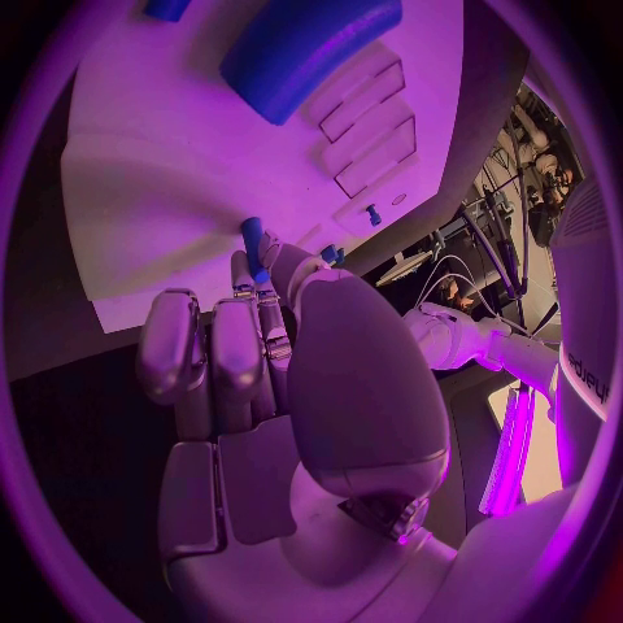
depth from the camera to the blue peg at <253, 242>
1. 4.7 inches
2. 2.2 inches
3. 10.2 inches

1.

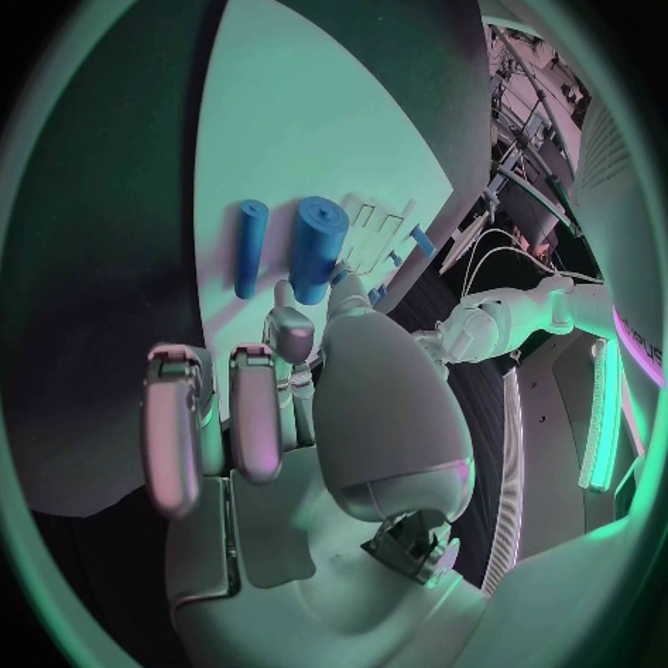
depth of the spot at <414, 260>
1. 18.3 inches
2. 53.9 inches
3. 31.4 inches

1.

